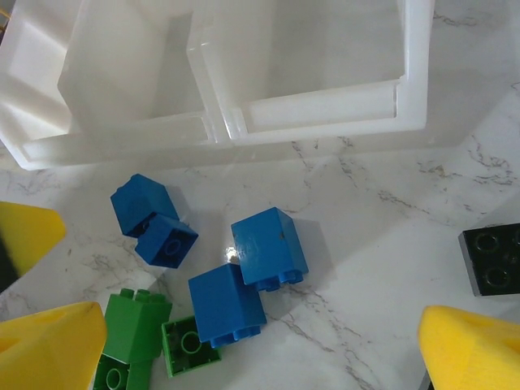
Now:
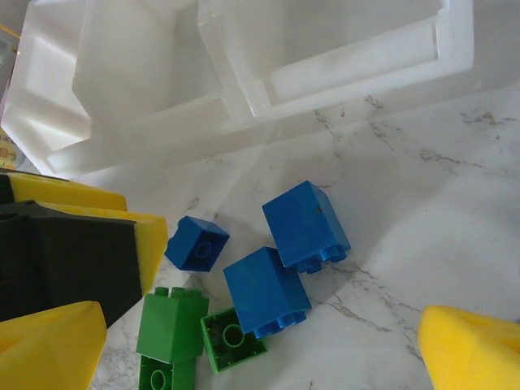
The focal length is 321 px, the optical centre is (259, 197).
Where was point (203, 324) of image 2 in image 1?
[163, 329]
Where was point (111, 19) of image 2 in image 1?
[106, 20]
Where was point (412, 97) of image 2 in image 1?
[379, 140]
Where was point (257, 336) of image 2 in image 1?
[213, 346]
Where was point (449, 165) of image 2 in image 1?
[402, 208]
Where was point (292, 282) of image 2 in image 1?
[251, 298]
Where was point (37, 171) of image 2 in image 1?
[11, 157]
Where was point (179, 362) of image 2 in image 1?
[137, 363]
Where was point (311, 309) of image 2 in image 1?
[266, 324]
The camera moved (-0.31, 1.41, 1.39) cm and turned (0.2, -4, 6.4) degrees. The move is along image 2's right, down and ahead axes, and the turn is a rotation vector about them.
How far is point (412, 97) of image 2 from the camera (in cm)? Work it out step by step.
In image 1: (379, 140)
Lens distortion: small
Corrected for the turn = (379, 140) rotated by (-0.2, 4, -6.4) degrees = (398, 125)
Parallax in y = 125 - 97 = 28 px
Pixels from centre = 125 - 197 = -72 px
Depth = (focal length * move down - pixels from centre * move ahead) / parallax = (321 * 1.41 - (-72) * 1.39) / 28 = (452.61 - (-100.08)) / 28 = 552.69 / 28 = 19.7 cm
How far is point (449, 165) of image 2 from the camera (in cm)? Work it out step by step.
In image 1: (402, 208)
Lens distortion: small
Corrected for the turn = (402, 208) rotated by (-0.2, 4, -6.4) degrees = (430, 192)
Parallax in y = 192 - 165 = 27 px
Pixels from centre = 192 - 197 = -5 px
Depth = (focal length * move down - pixels from centre * move ahead) / parallax = (321 * 1.41 - (-5) * 1.39) / 27 = (452.61 - (-6.95)) / 27 = 459.56 / 27 = 17.0 cm
